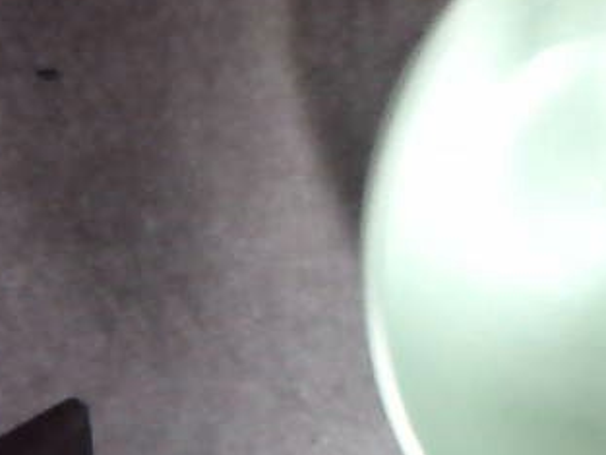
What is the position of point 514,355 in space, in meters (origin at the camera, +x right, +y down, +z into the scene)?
(0.046, 0.028, 0.190)

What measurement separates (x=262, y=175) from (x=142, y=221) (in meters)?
0.025

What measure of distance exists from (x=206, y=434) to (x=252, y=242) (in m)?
0.043

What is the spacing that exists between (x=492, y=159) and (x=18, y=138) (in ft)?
0.312

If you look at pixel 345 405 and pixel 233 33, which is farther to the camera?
pixel 345 405

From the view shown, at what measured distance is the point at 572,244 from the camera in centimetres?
19.4

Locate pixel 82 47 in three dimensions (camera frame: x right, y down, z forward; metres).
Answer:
(-0.041, -0.034, 0.172)

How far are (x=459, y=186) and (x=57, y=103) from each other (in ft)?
0.268

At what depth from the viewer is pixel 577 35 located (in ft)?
0.605

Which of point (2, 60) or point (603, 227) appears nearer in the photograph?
point (2, 60)

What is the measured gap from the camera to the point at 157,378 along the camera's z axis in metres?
0.188

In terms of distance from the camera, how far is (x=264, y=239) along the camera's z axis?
0.607ft

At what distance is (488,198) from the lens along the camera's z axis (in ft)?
0.620

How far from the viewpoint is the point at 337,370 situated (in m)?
0.194

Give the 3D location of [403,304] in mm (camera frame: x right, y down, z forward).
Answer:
(17, 13, 149)

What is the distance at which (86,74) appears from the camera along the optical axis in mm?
173

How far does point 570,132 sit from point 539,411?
6.2 centimetres

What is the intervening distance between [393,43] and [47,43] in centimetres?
6.6

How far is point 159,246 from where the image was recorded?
182 millimetres

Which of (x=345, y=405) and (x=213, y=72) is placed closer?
(x=213, y=72)

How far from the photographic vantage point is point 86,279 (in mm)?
181
